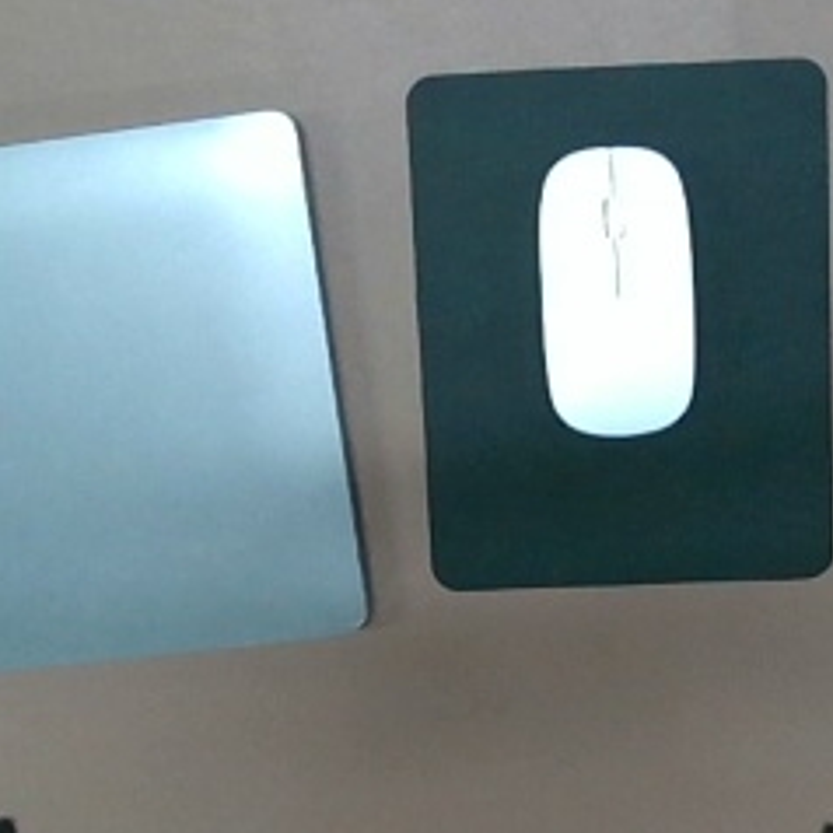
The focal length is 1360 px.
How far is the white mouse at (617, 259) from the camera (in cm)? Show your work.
Actual span ≈ 11.3 cm
Opposite edges: (617, 148), (617, 435)
Apparent span = 435 - 148 = 287 px
Depth = focal length · actual span / apparent span = 1360 · 11.3 / 287 = 53.5 cm
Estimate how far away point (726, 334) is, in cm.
53.5
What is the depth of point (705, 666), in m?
0.56
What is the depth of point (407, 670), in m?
0.56
